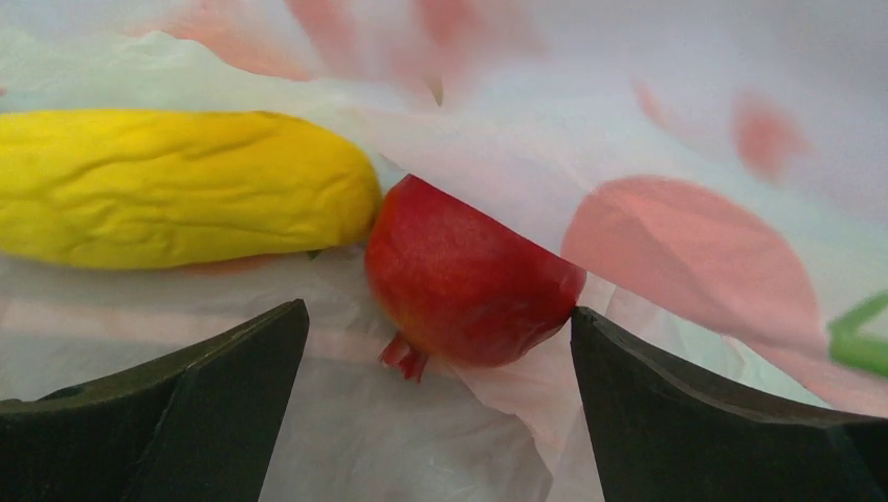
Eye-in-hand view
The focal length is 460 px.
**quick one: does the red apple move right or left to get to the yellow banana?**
Left

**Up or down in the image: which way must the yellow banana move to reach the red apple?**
Down

